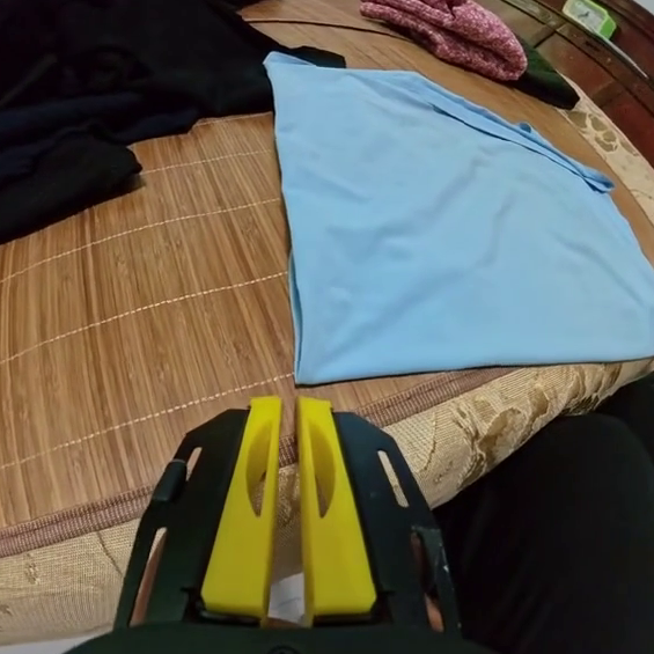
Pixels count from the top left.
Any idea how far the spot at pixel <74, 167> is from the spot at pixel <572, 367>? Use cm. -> Looks like 45.8 centimeters.
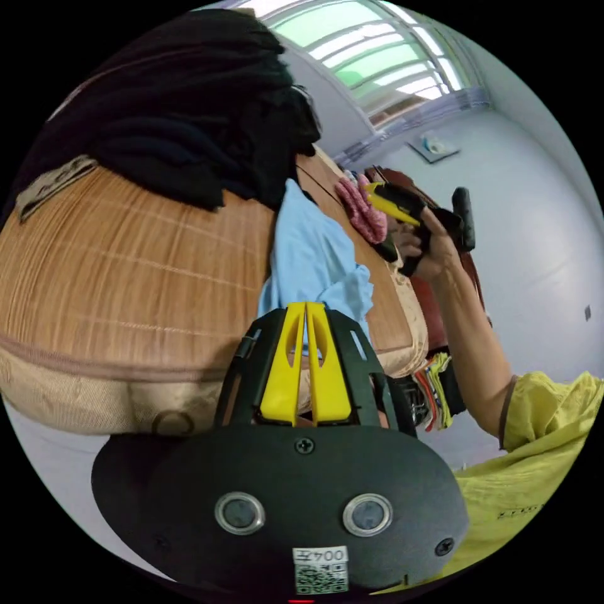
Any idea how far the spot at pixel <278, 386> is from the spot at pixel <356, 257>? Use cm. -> Looks like 68.2 centimeters.
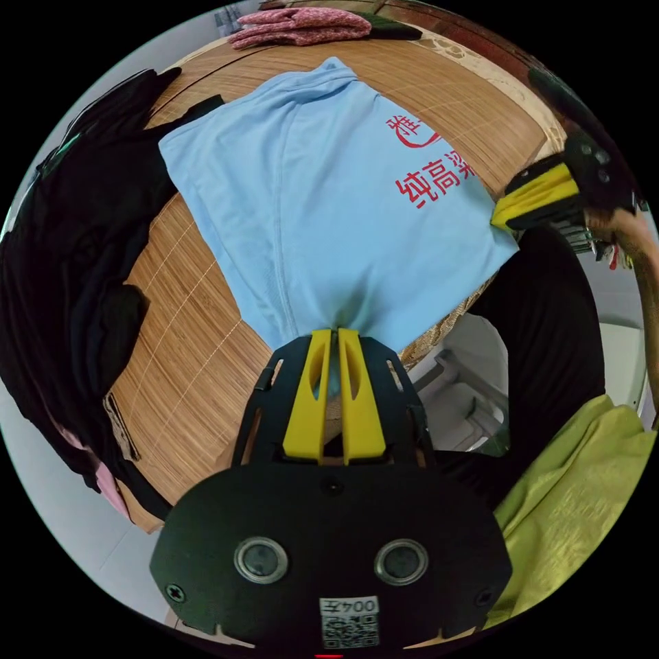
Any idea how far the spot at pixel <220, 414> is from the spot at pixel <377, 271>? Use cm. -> Looks like 23.8 centimeters.
